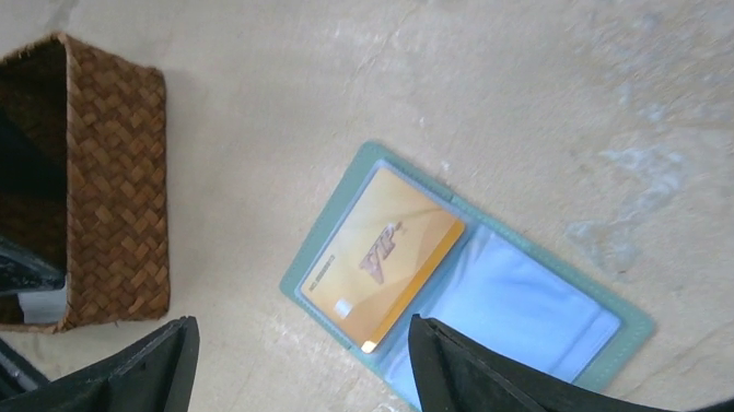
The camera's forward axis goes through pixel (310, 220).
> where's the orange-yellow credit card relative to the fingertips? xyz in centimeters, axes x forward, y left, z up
(10.1, -4.7, 2.8)
